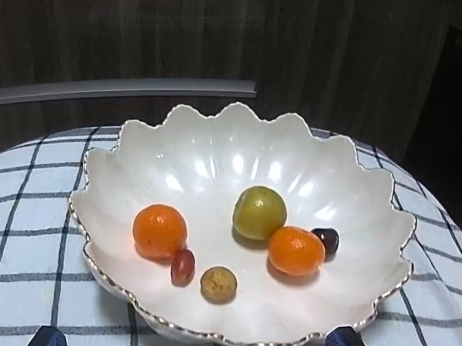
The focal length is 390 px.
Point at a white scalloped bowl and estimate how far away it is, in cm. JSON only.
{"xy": [326, 160], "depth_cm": 37.5}
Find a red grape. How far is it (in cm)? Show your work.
Position in the image: (183, 268)
Opposite edges: (182, 248), (182, 286)
Size in the image = 286 - 248 = 38 px
Physical size: about 3.1 cm
Distance = focal length * physical size / size in the image = 390 * 3.1 / 38 = 31.8 cm
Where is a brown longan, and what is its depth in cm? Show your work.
Position in the image: (217, 283)
Opposite edges: (218, 266), (218, 304)
Size in the image = 304 - 266 = 38 px
Physical size: about 2.9 cm
Distance = focal length * physical size / size in the image = 390 * 2.9 / 38 = 29.8 cm
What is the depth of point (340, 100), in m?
0.765
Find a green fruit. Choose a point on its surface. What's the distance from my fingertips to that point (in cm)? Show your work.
Where the fingertips would meet: pixel (195, 330), depth: about 13.1 cm
Green fruit: pixel (258, 212), depth: about 31.4 cm
Ahead = object depth - fingertip depth = 31.4 - 13.1 = 18.3 cm
Right of the fingertips: about 5.2 cm
Down from the fingertips: about -4.9 cm
Total distance = sqrt(ahead^2 + right^2 + down^2) = sqrt(18.3^2 + 5.2^2 + (-4.9)^2) = 19.6 cm
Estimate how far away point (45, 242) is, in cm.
33.2
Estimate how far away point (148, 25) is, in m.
0.628
